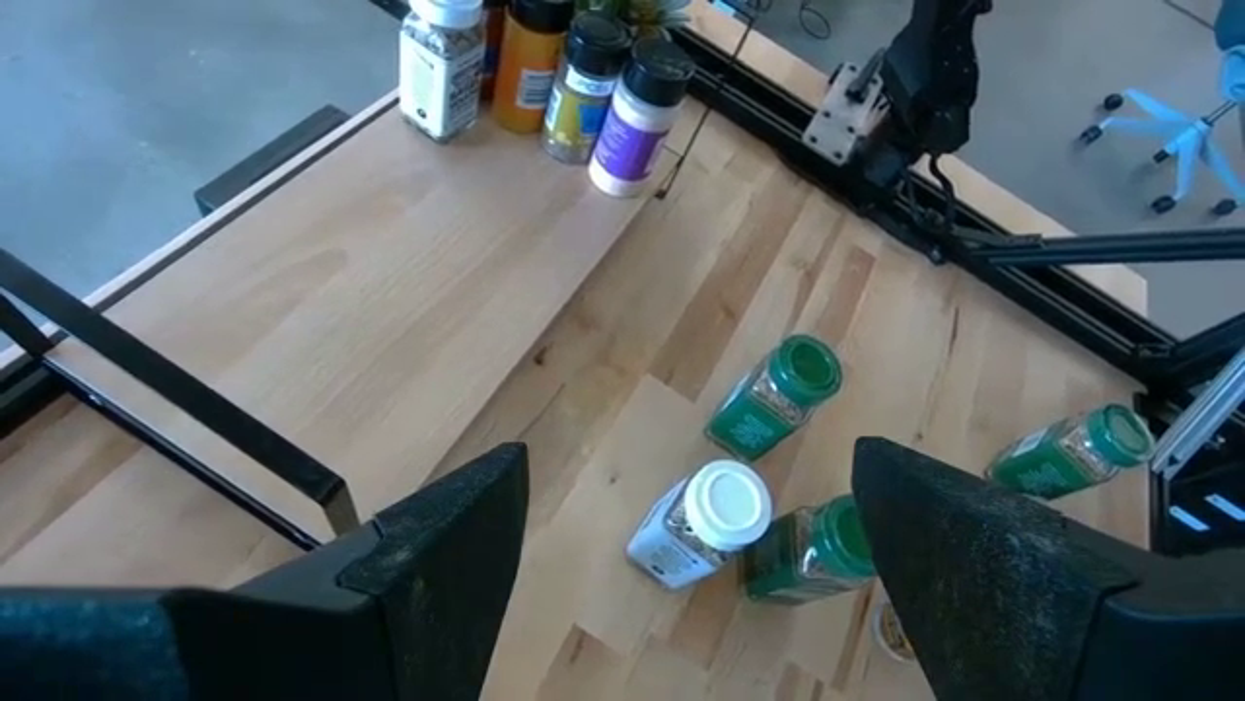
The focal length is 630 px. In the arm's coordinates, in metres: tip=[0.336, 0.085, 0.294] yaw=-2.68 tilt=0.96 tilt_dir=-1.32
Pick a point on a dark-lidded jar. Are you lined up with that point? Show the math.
Dark-lidded jar: pixel (792, 380)
Spot straight below the gripper: (493, 673)
Offset right in the picture ≈ 0.149 m
Offset up in the picture ≈ 0.153 m
Picture right, in the arm's axes = (cos(yaw), sin(yaw)) = (cos(-2.68), sin(-2.68)) = (-0.895, -0.445)
Picture up, in the arm's axes = (-sin(yaw), cos(yaw)) = (0.445, -0.895)
Move = offset right * picture right + offset up * picture up = 0.149 * (-0.895, -0.445) + 0.153 * (0.445, -0.895) = (-0.065, -0.203) m
Target = tip + move = (0.336, 0.085) + (-0.065, -0.203) = (0.271, -0.118) m
Length of the move = sqrt((-0.065)^2 + (-0.203)^2) = 0.213 m
Lined up (within 0.02 m)? 0.213 >= 0.02, so no
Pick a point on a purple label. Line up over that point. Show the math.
Purple label: pixel (629, 147)
Spot straight below the gripper: (493, 673)
Offset right in the picture ≈ 0.046 m
Offset up in the picture ≈ 0.330 m
Picture right, in the arm's axes = (cos(yaw), sin(yaw)) = (cos(-2.68), sin(-2.68)) = (-0.895, -0.445)
Picture up, in the arm's axes = (-sin(yaw), cos(yaw)) = (0.445, -0.895)
Move = offset right * picture right + offset up * picture up = 0.046 * (-0.895, -0.445) + 0.330 * (0.445, -0.895) = (0.106, -0.316) m
Target = tip + move = (0.336, 0.085) + (0.106, -0.316) = (0.442, -0.231) m
Length of the move = sqrt(0.106^2 + (-0.316)^2) = 0.333 m
Already lined up (within 0.02 m)? 0.333 >= 0.02, so no
